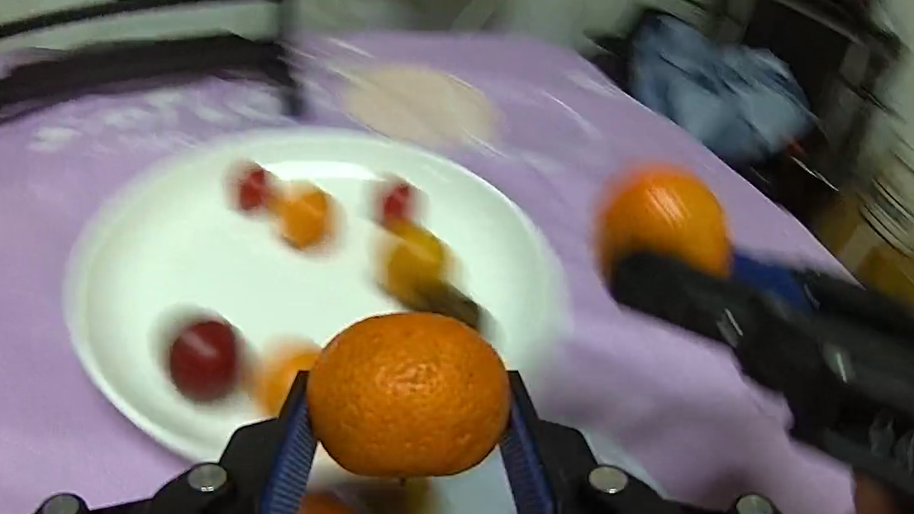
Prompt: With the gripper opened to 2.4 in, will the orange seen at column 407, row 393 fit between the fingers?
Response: Yes.

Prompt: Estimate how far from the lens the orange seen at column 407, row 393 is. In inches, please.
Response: 3.8 in, roughly.

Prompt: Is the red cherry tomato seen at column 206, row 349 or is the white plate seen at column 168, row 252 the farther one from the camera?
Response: The white plate, I'd say.

